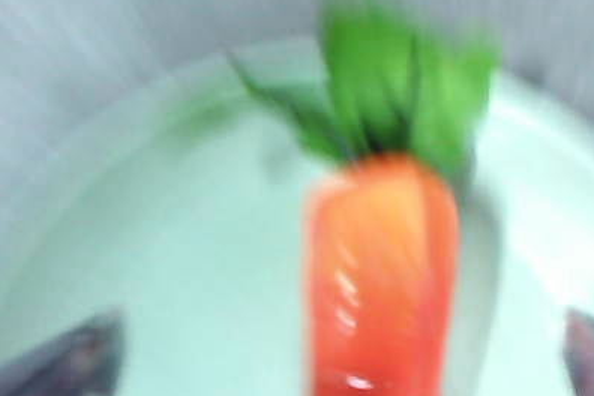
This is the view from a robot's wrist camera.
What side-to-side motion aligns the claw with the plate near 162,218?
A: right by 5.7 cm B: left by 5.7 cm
B: left by 5.7 cm
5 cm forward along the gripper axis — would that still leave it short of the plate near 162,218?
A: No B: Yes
B: Yes
